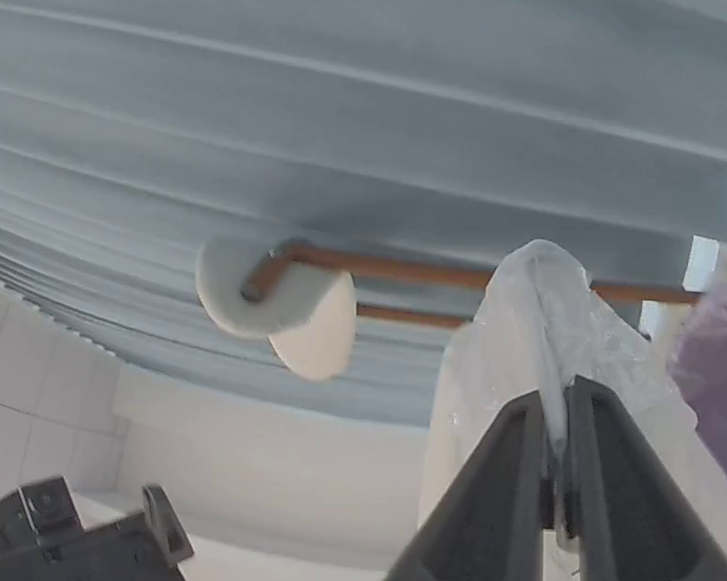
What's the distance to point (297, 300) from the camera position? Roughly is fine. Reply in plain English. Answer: Estimated at 609 mm.
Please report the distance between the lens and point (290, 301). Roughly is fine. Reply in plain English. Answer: I'd say 608 mm.
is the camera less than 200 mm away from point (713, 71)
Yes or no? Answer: No
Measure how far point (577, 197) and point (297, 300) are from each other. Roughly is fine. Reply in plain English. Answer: roughly 373 mm
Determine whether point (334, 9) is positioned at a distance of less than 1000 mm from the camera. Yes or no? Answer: Yes
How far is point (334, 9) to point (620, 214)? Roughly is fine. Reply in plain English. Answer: My estimate is 445 mm.
